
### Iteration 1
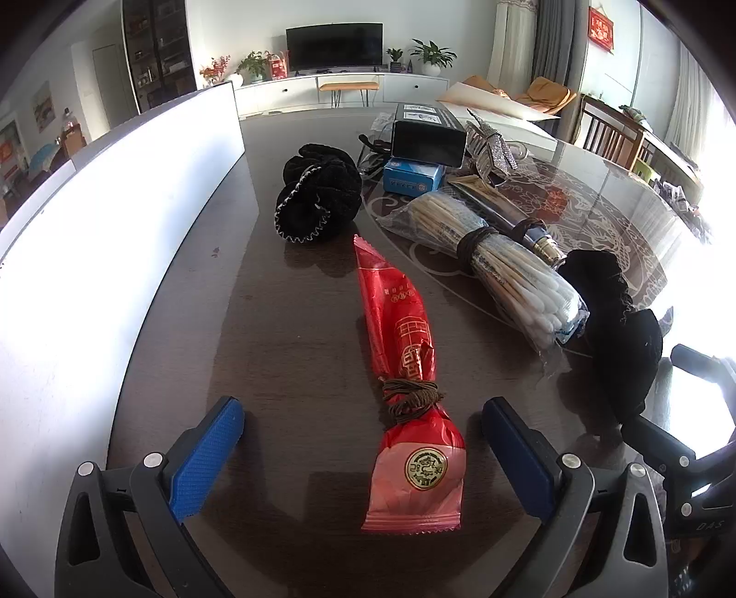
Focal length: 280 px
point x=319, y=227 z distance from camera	16.3 cm
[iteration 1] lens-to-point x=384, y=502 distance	7.2 cm
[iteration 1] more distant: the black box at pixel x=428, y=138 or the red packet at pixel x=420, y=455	the black box

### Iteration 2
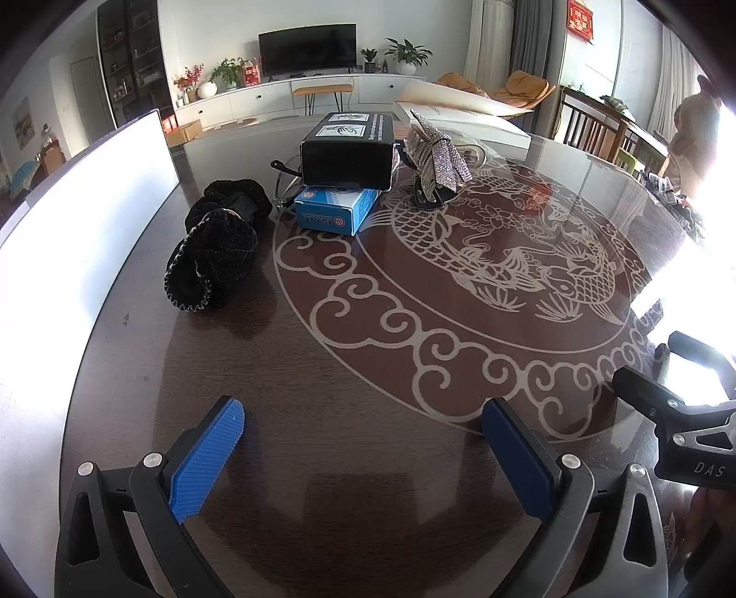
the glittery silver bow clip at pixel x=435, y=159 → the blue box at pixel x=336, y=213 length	8.3 cm
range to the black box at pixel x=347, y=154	15.1 cm
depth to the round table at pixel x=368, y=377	12.4 cm
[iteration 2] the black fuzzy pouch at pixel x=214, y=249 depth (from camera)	12.5 cm

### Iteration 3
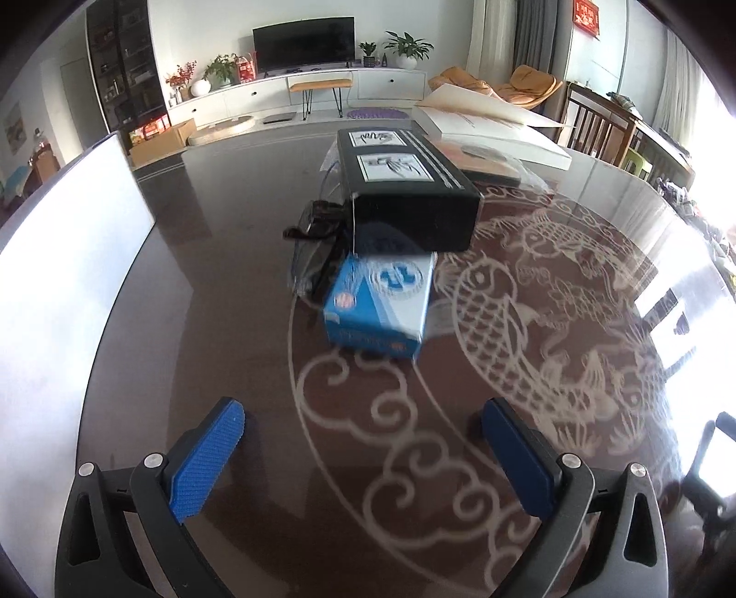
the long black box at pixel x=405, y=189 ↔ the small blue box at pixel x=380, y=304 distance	4.8 cm
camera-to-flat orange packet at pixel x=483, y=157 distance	23.9 cm
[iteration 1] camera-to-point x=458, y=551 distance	7.9 cm
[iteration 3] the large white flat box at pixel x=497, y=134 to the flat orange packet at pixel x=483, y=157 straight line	7.4 cm

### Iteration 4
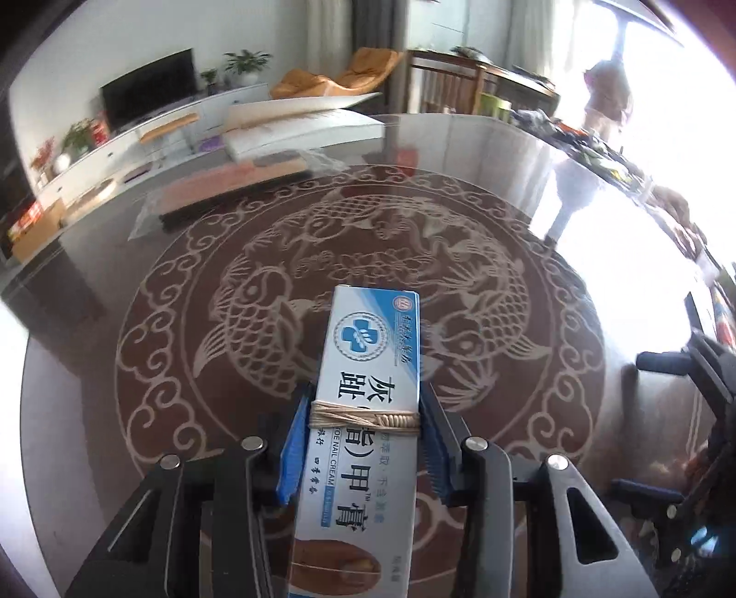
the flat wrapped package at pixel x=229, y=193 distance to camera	22.7 cm
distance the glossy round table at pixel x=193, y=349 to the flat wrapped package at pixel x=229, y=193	16.3 cm
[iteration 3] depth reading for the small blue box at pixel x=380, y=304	11.5 cm
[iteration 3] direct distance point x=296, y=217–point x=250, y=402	13.3 cm

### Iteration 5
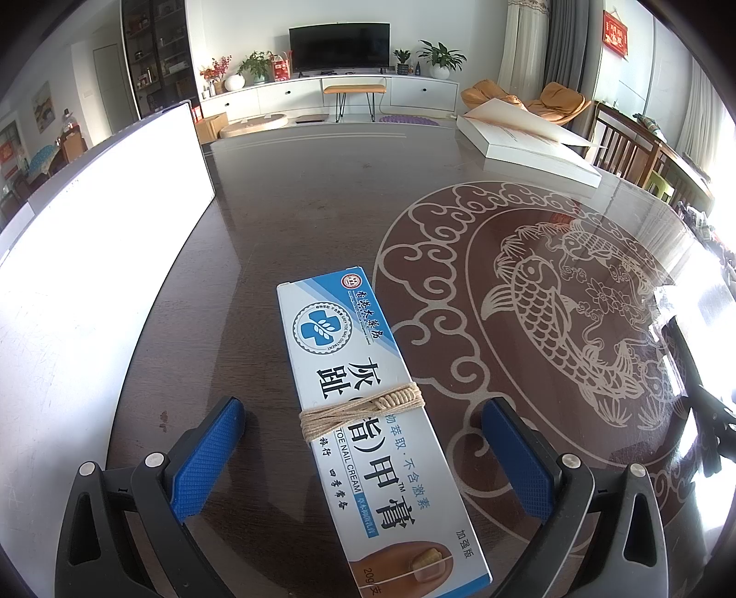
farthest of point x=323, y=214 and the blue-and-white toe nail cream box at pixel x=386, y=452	point x=323, y=214
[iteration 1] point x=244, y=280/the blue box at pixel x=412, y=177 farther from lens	the blue box at pixel x=412, y=177
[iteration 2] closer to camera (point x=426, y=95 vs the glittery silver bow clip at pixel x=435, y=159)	the glittery silver bow clip at pixel x=435, y=159
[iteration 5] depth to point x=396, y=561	5.6 cm
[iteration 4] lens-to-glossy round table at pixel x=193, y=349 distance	14.0 cm
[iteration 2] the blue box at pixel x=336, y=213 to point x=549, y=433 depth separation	6.1 cm
